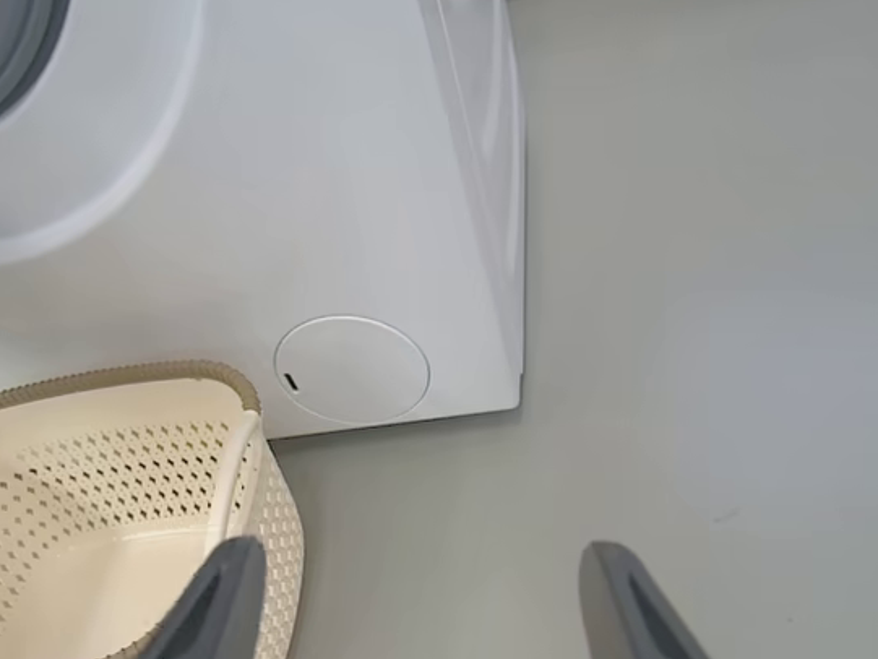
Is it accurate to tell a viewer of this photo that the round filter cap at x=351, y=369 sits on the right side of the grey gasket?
Yes.
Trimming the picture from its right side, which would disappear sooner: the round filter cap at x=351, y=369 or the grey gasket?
The round filter cap.
